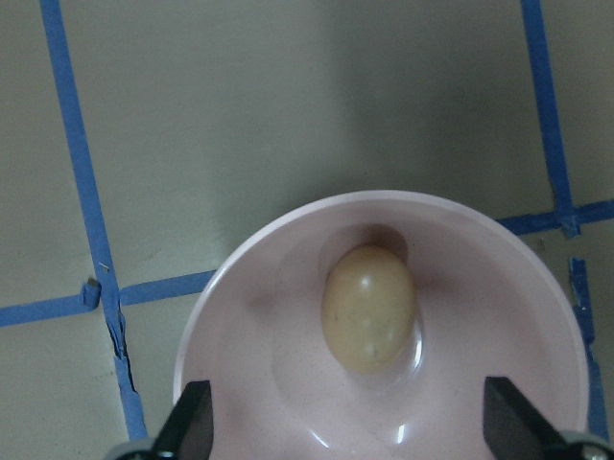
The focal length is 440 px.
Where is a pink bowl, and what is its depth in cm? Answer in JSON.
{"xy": [497, 318], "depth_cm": 18.9}
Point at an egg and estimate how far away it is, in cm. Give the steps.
Pixel: (369, 306)
Edge pixels: (357, 372), (380, 247)
Size in pixels = √((380 - 357)² + (372 - 247)²) = 127 px
Physical size ≈ 5.7 cm
Depth = focal length · physical size / size in pixels = 440 · 5.7 / 127 = 19.7 cm
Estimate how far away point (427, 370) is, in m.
0.22
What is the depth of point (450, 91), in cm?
22.3
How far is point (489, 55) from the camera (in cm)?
22.2
